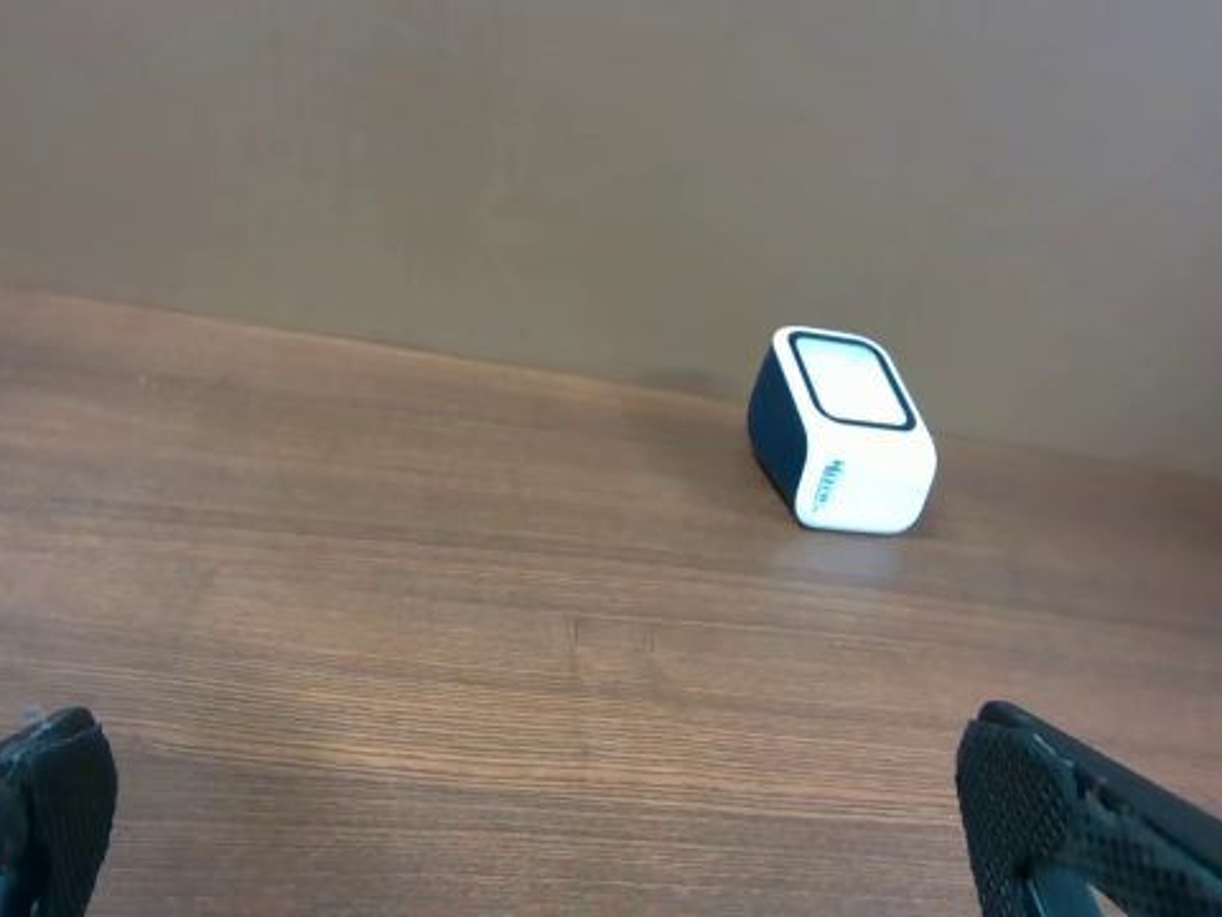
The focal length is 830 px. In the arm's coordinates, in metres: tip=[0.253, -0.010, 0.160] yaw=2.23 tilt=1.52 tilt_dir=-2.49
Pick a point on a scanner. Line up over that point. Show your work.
Scanner: pixel (843, 431)
Spot straight below the gripper: below the image
Offset right in the image ≈ 0.200 m
Offset up in the image ≈ 0.361 m
Image right, in the arm's axes = (cos(yaw), sin(yaw)) = (cos(2.23), sin(2.23)) = (-0.612, 0.790)
Image up, in the arm's axes = (-sin(yaw), cos(yaw)) = (-0.790, -0.612)
Move = offset right × image right + offset up × image up = 0.200 × (-0.612, 0.790) + 0.361 × (-0.790, -0.612) = (-0.408, -0.063) m
Target = tip + move = (0.253, -0.010) + (-0.408, -0.063) = (-0.155, -0.073) m
Length of the move = √((-0.408)² + (-0.063)²) = 0.413 m
Already lined up (within 0.02 m)? 0.413 ≥ 0.02, so no
